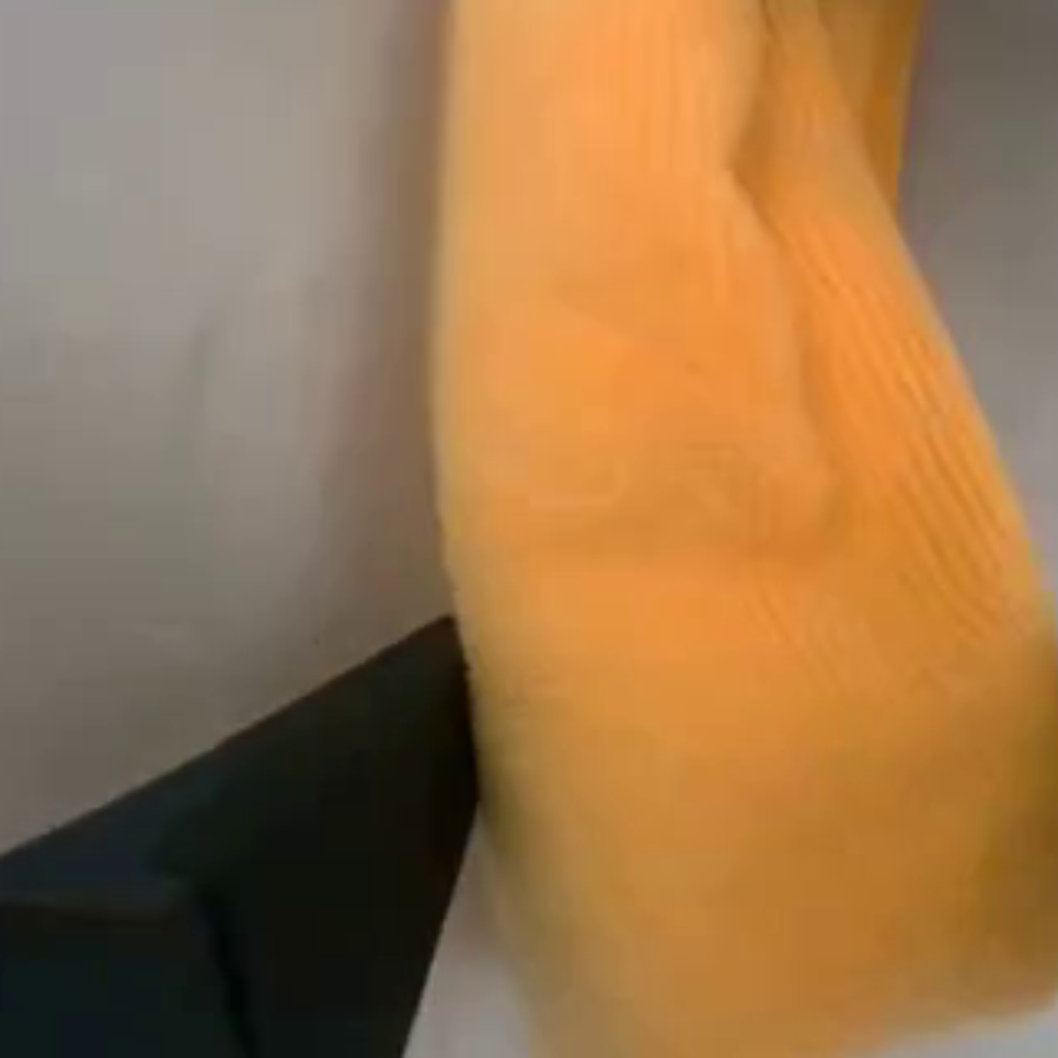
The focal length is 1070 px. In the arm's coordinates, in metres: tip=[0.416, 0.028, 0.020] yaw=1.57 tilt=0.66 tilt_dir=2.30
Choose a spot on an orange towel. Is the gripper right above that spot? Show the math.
Orange towel: at (793, 806)
Going straight down, the gripper lands at: (787, 672)
Offset right in the image ≈ -0.007 m
Offset up in the image ≈ -0.011 m
Image right, in the arm's axes = (cos(yaw), sin(yaw)) = (cos(1.57), sin(1.57)) = (0.001, 1.000)
Image up, in the arm's axes = (-sin(yaw), cos(yaw)) = (-1.000, 0.001)
Move = offset right · image right + offset up · image up = -0.007 · (0.001, 1.000) + (-0.011) · (-1.000, 0.001) = (0.011, -0.007) m
New position = tip + move = (0.416, 0.028) + (0.011, -0.007) = (0.427, 0.021) m
Length of the move = √(0.011² + (-0.007)²) = 0.013 m
Lined up (within 0.02 m)? 0.013 < 0.02, so yes
